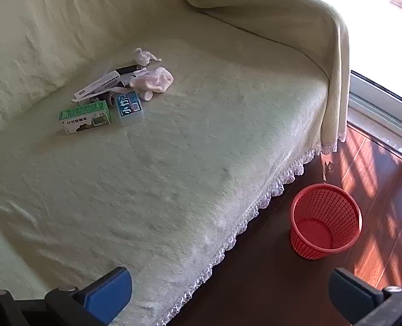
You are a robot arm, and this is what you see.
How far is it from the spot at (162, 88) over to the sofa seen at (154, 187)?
27.0 centimeters
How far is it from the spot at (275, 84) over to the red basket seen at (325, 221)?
47.4 centimeters
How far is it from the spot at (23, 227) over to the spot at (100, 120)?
31.2 centimeters
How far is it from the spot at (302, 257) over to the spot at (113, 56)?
85.6 centimeters
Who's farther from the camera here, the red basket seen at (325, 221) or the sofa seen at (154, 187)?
The red basket
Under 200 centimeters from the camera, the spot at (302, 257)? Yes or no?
Yes
